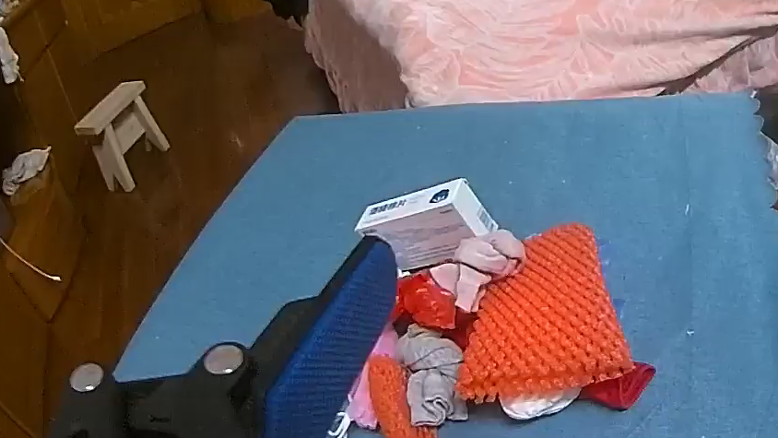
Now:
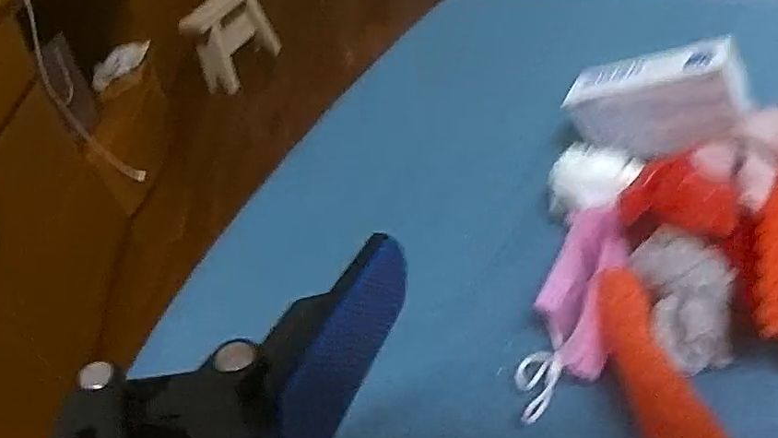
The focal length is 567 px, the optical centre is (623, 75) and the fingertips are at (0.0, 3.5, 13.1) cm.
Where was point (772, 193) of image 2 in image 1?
[478, 299]
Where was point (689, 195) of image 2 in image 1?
[422, 301]
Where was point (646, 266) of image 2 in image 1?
[402, 350]
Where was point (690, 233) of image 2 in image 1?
[428, 328]
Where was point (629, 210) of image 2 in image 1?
[394, 310]
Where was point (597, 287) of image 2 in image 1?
[368, 366]
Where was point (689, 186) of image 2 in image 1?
[421, 295]
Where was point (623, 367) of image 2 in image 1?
[379, 419]
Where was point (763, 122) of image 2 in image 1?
[472, 248]
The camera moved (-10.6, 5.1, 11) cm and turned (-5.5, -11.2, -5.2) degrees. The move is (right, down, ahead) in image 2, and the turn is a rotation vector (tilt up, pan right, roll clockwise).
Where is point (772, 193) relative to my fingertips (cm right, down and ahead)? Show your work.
Same point in image 1: (478, 299)
Lens distortion: too large to triangulate
Depth by eye ≈ 26.7 cm
Right of the camera ≈ 7.3 cm
Down from the camera ≈ 5.8 cm
From the fingertips = (right, down, depth) - fingertips = (7.3, 5.8, 26.7) - (0.0, 3.5, 13.1) = (7.3, 2.3, 13.6) cm
If I closed now, would that point be between the fingertips? no
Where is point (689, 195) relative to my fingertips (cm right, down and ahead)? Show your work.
Same point in image 1: (422, 301)
Lens distortion: too large to triangulate
Depth by eye ≈ 25.8 cm
Right of the camera ≈ 3.1 cm
Down from the camera ≈ 5.6 cm
From the fingertips = (right, down, depth) - fingertips = (3.1, 5.6, 25.8) - (0.0, 3.5, 13.1) = (3.1, 2.1, 12.7) cm
If I closed now, would that point be between the fingertips? no
